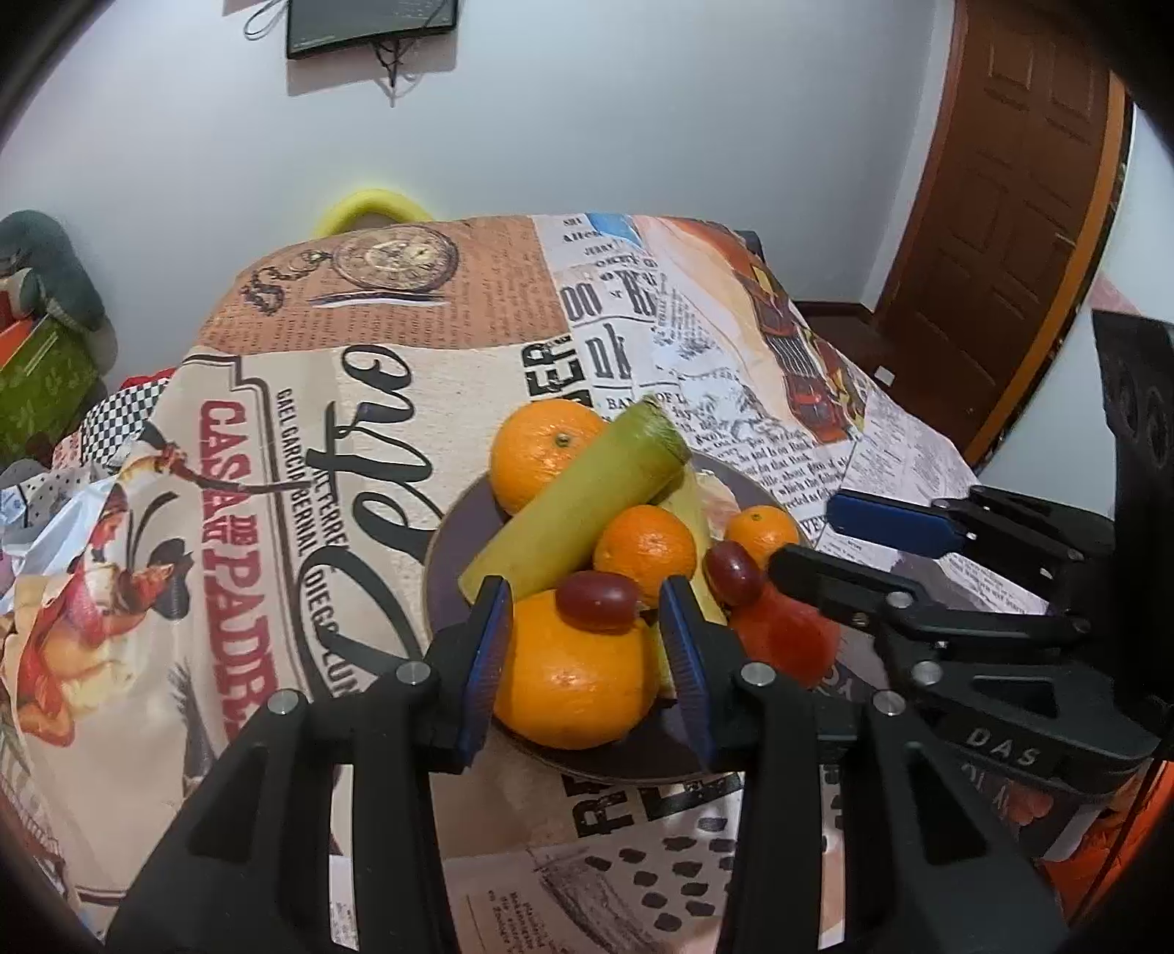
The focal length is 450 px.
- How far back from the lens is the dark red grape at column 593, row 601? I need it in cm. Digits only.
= 13.8
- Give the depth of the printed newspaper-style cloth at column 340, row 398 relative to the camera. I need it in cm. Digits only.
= 27.9
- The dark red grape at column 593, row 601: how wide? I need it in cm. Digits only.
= 2.7
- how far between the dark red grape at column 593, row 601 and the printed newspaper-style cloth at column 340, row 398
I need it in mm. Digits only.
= 243
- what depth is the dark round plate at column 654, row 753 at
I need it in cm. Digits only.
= 14.7
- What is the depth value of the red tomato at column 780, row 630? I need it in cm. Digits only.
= 15.1
